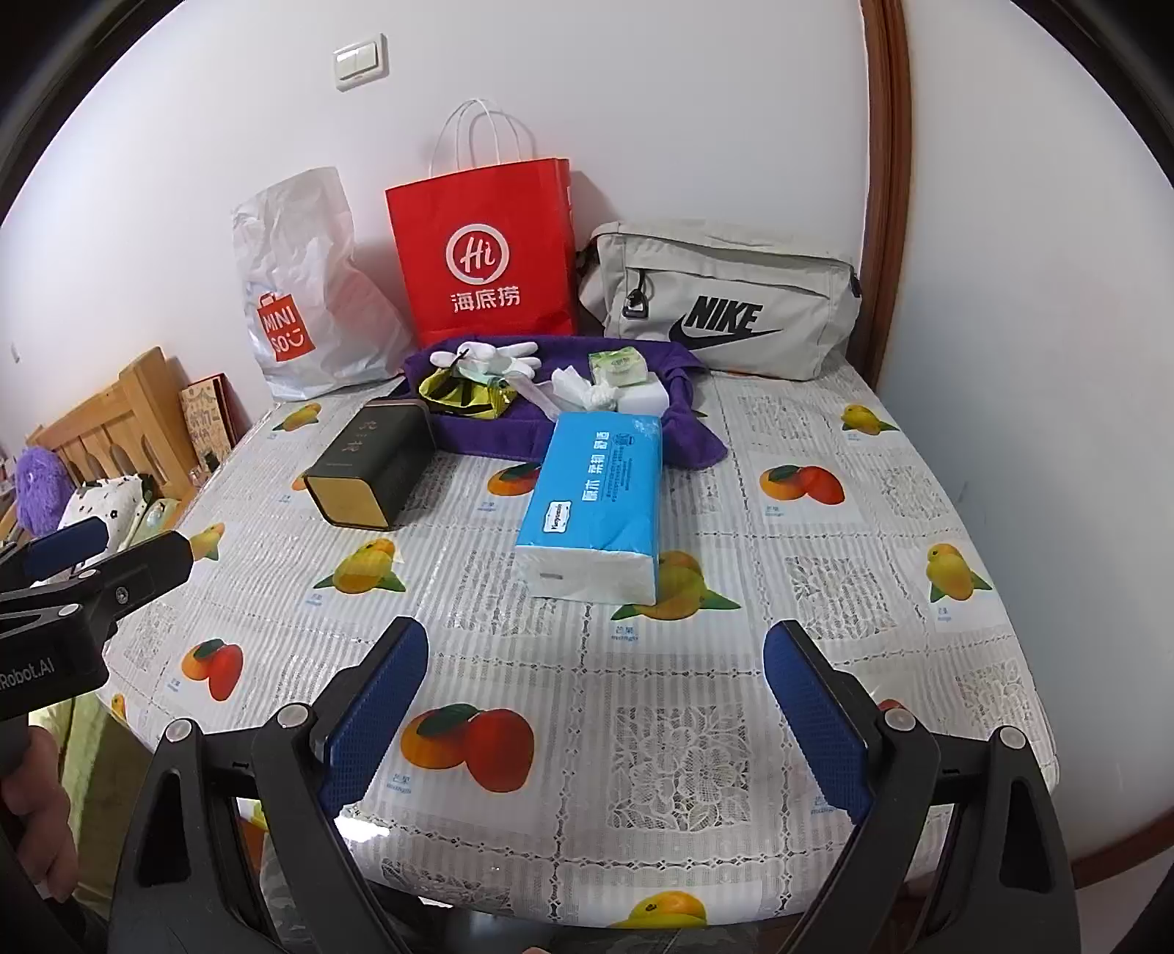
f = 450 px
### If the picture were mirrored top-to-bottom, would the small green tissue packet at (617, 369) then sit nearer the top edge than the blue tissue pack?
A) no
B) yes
A) no

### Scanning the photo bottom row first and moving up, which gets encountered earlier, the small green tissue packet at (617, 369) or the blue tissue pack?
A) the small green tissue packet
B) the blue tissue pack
B) the blue tissue pack

